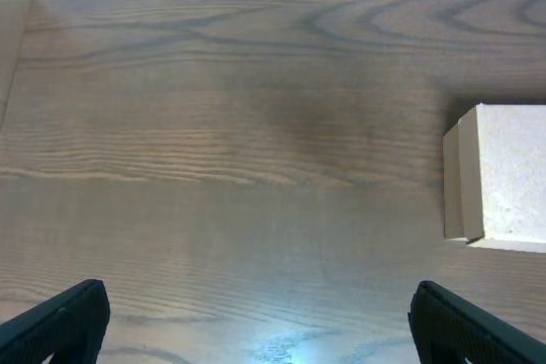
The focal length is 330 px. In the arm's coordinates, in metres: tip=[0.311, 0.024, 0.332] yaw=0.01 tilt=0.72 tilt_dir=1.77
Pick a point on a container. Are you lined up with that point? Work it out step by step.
Container: pixel (523, 173)
Where the gripper would land if lowered straight down: (298, 273)
Gap right in the image ≈ 0.219 m
Gap up in the image ≈ 0.095 m
Image right, in the arm's axes = (cos(yaw), sin(yaw)) = (cos(0.01), sin(0.01)) = (1.000, 0.010)
Image up, in the arm's axes = (-sin(yaw), cos(yaw)) = (-0.010, 1.000)
Move = gap right × image right + gap up × image up = 0.219 × (1.000, 0.010) + 0.095 × (-0.010, 1.000) = (0.218, 0.097) m
Goal = tip + move = (0.311, 0.024) + (0.218, 0.097) = (0.529, 0.121) m
Length of the move = √(0.218² + 0.097²) = 0.239 m
Lined up (within 0.02 m)? 0.239 ≥ 0.02, so no
